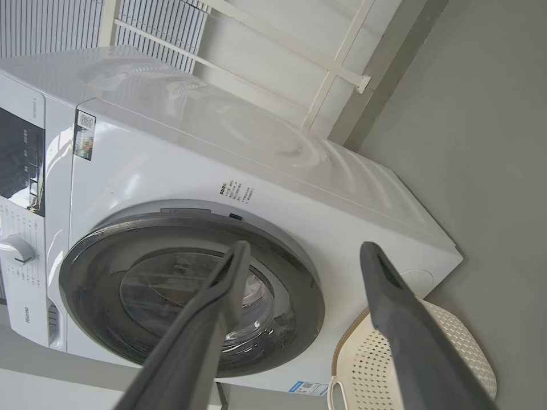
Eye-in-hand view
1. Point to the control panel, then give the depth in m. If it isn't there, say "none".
column 17, row 156, 0.416 meters
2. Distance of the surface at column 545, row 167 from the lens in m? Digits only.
0.443
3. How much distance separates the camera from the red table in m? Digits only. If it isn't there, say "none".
none
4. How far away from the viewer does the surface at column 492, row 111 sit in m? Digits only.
0.591
